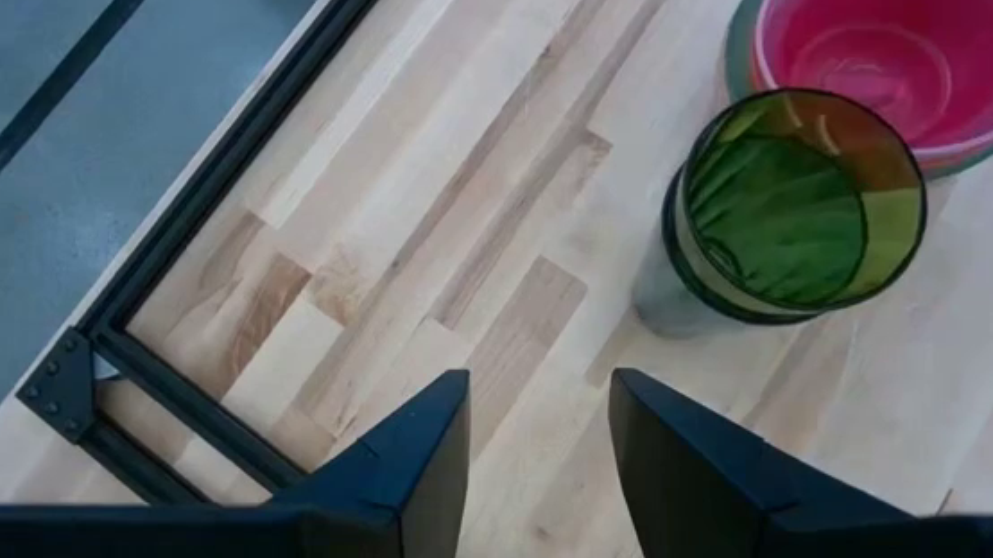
To check whether a tray fits between them, you run a ruler from the green tumbler near (794, 200) toward the black frame rail near (144, 268). Which way in the picture does it point, left or right?
Answer: Left
If the green tumbler near (794, 200) and the black frame rail near (144, 268) traded places in a tray, with the black frame rail near (144, 268) moving to where the green tumbler near (794, 200) is, which way in the image would the black frame rail near (144, 268) move, left or right?
Answer: Right
